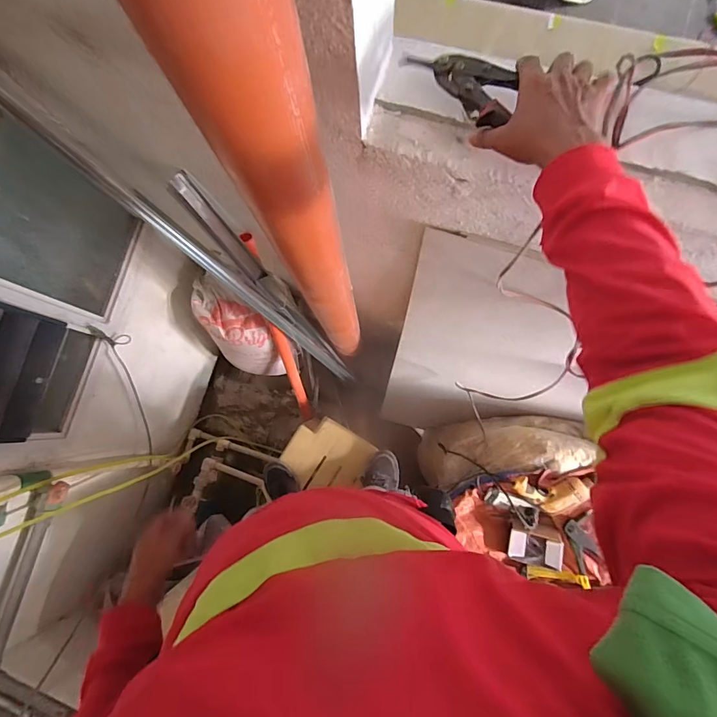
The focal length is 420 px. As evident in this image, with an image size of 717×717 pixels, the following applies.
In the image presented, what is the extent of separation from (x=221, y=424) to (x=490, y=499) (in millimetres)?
1246

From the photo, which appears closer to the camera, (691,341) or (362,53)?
(691,341)

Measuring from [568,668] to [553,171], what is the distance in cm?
38.7

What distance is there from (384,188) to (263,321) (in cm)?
80.9

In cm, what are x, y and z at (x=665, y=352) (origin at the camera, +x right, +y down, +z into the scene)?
(22.4, -0.3, 32.4)

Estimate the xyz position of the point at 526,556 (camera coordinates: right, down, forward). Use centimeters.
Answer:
(49.2, 59.1, 124.2)

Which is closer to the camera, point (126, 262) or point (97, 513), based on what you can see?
point (126, 262)

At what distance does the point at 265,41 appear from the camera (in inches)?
11.16

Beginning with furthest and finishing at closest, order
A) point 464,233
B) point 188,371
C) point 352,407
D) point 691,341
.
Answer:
point 352,407, point 188,371, point 464,233, point 691,341

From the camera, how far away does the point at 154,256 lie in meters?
1.26

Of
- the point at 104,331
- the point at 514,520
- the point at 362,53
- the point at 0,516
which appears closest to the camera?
the point at 362,53

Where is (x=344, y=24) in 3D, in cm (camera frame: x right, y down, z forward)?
(-1.5, -30.8, 41.0)

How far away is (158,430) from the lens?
1559 mm

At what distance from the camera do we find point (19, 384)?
851 mm

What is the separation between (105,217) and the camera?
102.2cm

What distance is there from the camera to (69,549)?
1.33 meters

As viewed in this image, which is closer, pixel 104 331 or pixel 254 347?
pixel 104 331

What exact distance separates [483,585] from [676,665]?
10.3cm

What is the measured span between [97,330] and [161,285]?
0.34m

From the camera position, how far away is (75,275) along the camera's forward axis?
38.86 inches

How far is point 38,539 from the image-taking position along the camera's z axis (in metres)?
1.08

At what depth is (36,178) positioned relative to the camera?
82.1cm

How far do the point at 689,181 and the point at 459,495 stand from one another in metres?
1.04
